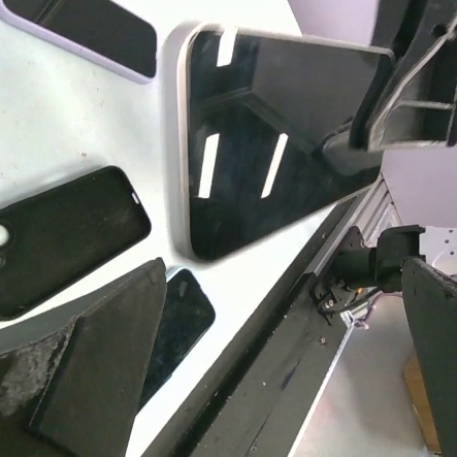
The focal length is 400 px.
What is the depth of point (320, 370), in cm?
56.9
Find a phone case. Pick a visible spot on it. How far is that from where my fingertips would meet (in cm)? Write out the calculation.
Where the fingertips would meet: at (281, 260), depth ≈ 14.9 cm
Phone case: at (51, 240), depth ≈ 31.9 cm
Ahead = object depth − fingertip depth = 31.9 − 14.9 = 17.0 cm
Right of the fingertips ≈ -18.6 cm
Down from the fingertips ≈ 0.5 cm
Total distance = √(ahead² + right² + down²) = √(17.0² + (-18.6)² + 0.5²) = 25.2 cm
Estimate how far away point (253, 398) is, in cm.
46.0
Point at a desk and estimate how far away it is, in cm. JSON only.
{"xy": [25, 117], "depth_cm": 33.0}
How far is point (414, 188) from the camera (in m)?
0.887
